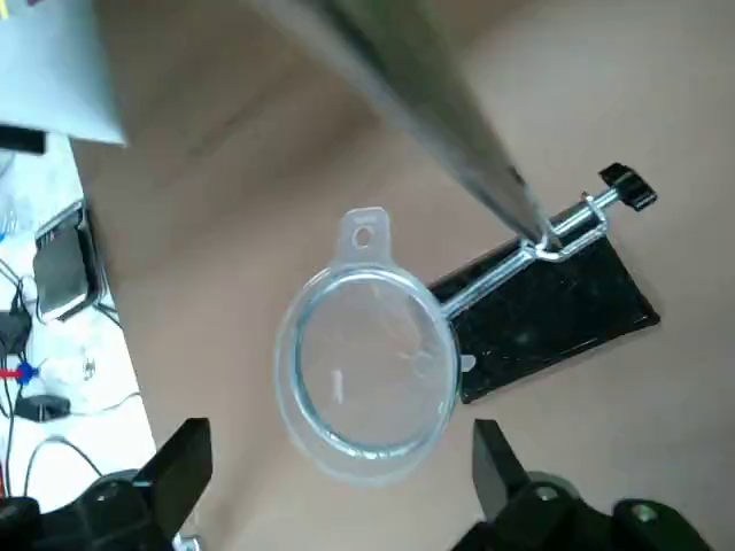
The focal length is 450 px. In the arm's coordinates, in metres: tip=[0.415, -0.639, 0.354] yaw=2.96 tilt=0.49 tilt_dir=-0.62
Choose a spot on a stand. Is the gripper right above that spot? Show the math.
Stand: at (564, 316)
Where the gripper would land: (511, 353)
Error right in the image ≈ 0.051 m
Error up in the image ≈ 0.039 m
Image right, in the arm's axes = (cos(yaw), sin(yaw)) = (cos(2.96), sin(2.96)) = (-0.984, 0.181)
Image up, in the arm's axes = (-sin(yaw), cos(yaw)) = (-0.181, -0.984)
Move = error right × image right + error up × image up = 0.051 × (-0.984, 0.181) + 0.039 × (-0.181, -0.984) = (-0.057, -0.029) m
New position = tip + move = (0.415, -0.639) + (-0.057, -0.029) = (0.358, -0.668) m
Length of the move = √((-0.057)² + (-0.029)²) = 0.064 m
Lined up (within 0.02 m)? 0.064 ≥ 0.02, so no
